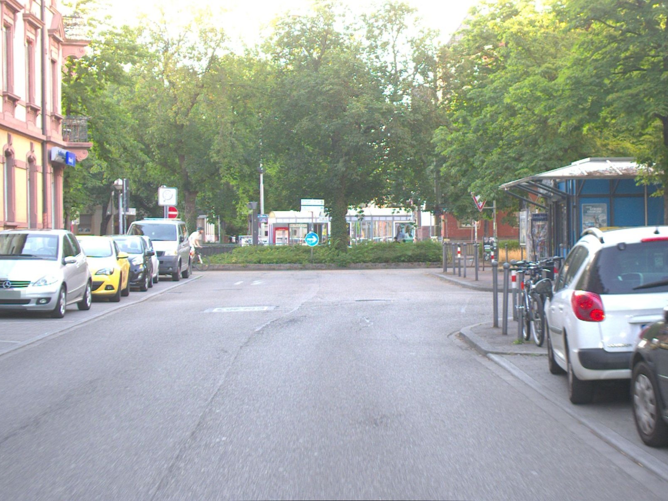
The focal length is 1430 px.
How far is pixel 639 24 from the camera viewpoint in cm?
3159

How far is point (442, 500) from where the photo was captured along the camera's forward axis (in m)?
8.28

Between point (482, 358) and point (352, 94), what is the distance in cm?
4379

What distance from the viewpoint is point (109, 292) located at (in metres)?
31.3

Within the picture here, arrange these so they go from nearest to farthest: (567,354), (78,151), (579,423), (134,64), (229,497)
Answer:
(229,497), (579,423), (567,354), (78,151), (134,64)

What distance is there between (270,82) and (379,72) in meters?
5.27

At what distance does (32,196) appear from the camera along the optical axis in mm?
43773

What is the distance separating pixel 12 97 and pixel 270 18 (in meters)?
22.6

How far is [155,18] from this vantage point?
62.2 meters

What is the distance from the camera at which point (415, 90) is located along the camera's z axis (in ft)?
203

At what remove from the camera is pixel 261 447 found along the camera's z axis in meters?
10.1

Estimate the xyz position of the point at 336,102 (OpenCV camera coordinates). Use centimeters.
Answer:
(11, -626, 6065)

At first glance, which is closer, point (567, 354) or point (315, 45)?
point (567, 354)

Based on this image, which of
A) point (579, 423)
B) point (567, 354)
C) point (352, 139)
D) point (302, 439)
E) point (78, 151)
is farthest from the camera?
point (352, 139)

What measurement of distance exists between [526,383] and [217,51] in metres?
48.4

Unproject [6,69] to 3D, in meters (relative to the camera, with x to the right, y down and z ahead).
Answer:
(-9.25, -5.07, 40.42)

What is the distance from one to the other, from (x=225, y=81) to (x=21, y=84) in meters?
19.6

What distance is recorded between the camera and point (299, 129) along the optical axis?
64093mm

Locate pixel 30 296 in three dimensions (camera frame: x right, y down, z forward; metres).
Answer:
(-5.29, 0.80, 24.98)

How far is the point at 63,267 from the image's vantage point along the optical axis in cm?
2548

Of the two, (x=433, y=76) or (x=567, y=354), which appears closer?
(x=567, y=354)

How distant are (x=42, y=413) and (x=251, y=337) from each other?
28.0 ft

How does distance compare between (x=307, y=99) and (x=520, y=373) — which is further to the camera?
(x=307, y=99)
